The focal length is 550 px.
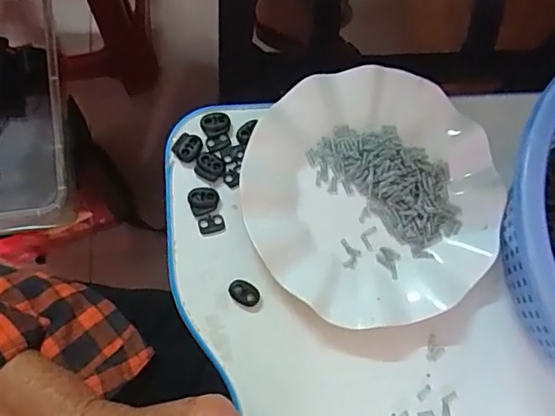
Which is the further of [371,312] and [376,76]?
[376,76]

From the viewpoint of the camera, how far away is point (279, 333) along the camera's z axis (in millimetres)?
374

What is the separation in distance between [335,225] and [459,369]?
0.13 m

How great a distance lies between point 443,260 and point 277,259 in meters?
0.12

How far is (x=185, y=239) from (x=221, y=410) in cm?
12.7

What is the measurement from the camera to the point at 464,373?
1.241ft

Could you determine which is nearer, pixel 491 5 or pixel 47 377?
pixel 47 377

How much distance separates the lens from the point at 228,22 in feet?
1.56

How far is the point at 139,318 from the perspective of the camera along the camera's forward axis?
1.660ft

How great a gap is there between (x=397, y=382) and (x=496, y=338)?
0.260 feet

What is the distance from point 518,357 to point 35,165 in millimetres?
584

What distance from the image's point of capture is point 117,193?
0.85 metres

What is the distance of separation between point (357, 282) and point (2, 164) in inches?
20.98

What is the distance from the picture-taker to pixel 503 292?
39.7cm

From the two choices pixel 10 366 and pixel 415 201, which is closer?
pixel 10 366

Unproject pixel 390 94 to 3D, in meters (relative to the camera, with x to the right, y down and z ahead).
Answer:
(0.085, -0.085, 0.412)

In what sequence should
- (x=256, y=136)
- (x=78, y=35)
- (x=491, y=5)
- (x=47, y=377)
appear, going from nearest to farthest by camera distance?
(x=47, y=377) < (x=256, y=136) < (x=491, y=5) < (x=78, y=35)

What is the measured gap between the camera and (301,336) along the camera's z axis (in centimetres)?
37.6

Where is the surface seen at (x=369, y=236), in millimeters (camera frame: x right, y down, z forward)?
(66, 20, 395)

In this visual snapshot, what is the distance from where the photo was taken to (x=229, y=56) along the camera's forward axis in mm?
515

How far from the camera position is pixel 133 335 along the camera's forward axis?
0.47 metres

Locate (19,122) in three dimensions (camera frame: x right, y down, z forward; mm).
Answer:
(-341, -113, 728)

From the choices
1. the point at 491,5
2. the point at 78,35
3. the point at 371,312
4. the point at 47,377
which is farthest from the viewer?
the point at 78,35
